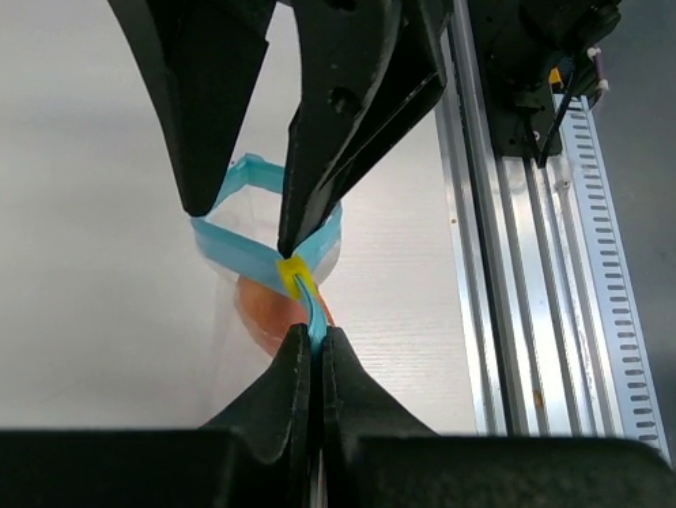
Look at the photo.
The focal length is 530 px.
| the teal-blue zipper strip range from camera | 14.6 cm |
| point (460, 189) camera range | 48.6 cm |
